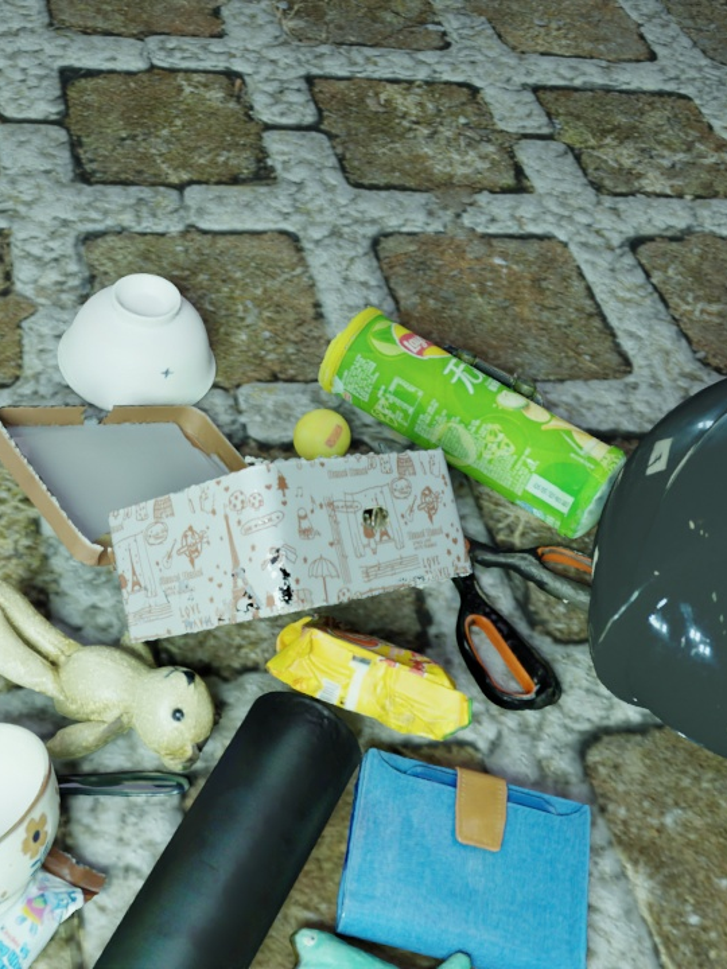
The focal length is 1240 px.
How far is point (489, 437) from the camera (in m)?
0.844
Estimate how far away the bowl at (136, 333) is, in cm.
89.7
